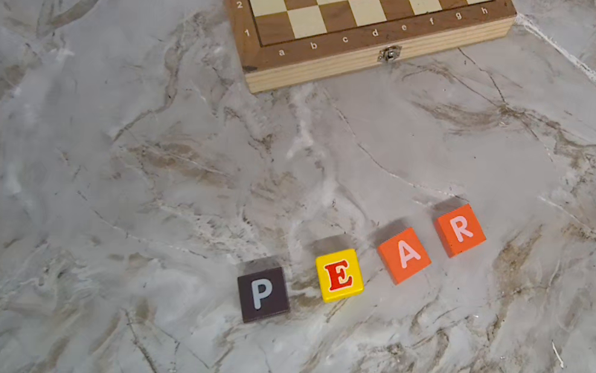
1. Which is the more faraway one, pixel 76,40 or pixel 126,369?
pixel 76,40
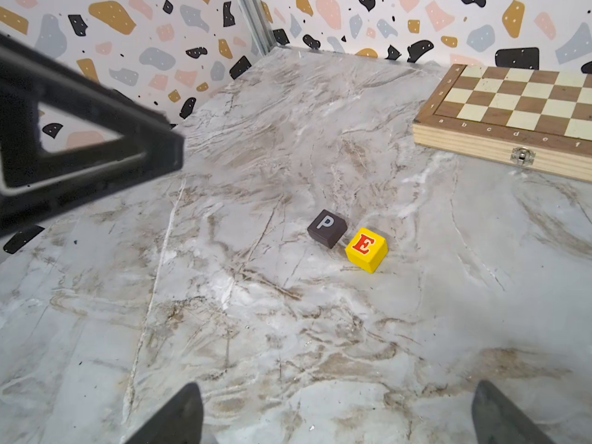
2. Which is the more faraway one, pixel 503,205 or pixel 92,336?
pixel 92,336
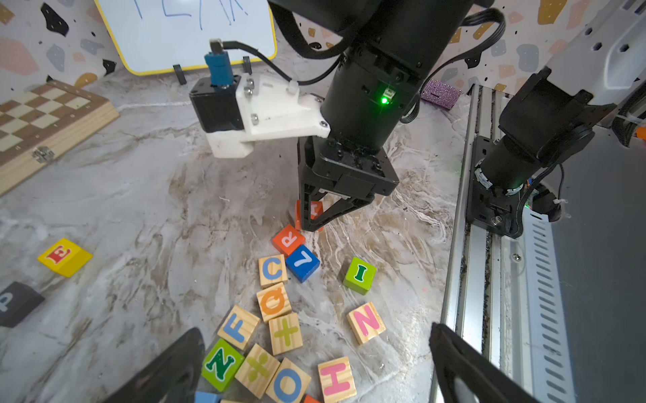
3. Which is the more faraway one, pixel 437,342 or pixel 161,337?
pixel 161,337
